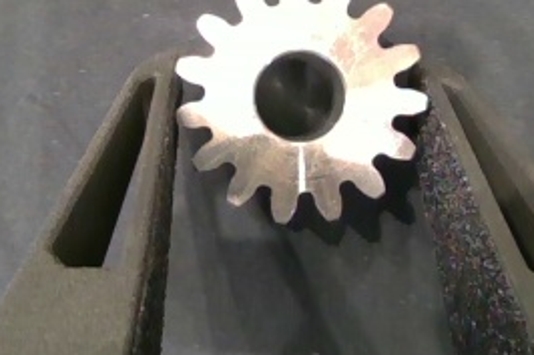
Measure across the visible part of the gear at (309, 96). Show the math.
True size ≈ 3.8 cm
Endpoints: (203, 96), (426, 96)
Size in the image = 426 - 203 = 223 px
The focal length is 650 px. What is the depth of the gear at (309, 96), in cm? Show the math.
Distance = focal length · true size / size in the image = 650 · 3.8 / 223 = 11.1 cm
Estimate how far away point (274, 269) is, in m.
0.135
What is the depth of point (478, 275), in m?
0.088
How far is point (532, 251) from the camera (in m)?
0.087
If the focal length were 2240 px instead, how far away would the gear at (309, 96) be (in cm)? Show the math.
Distance = focal length · true size / size in the image = 2240 · 3.8 / 223 = 38.2 cm
